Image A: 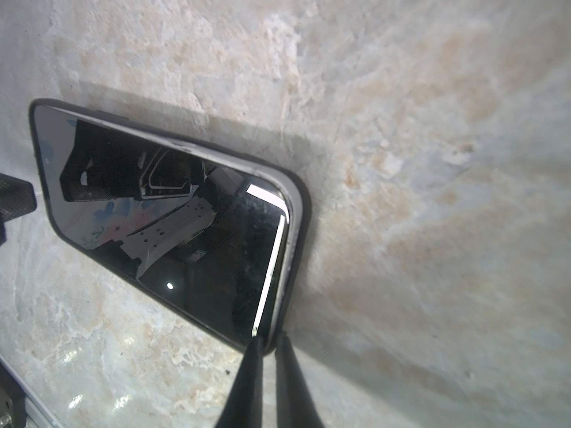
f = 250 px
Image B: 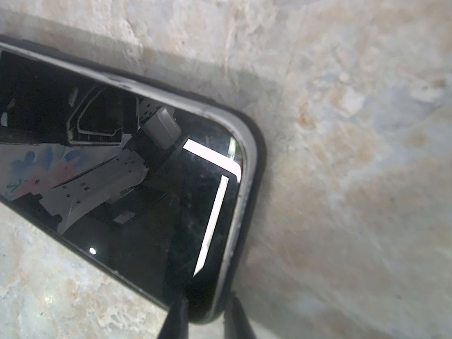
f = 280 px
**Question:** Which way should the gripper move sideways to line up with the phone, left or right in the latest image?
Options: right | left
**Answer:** left

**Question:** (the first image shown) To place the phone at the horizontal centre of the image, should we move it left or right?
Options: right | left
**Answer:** right

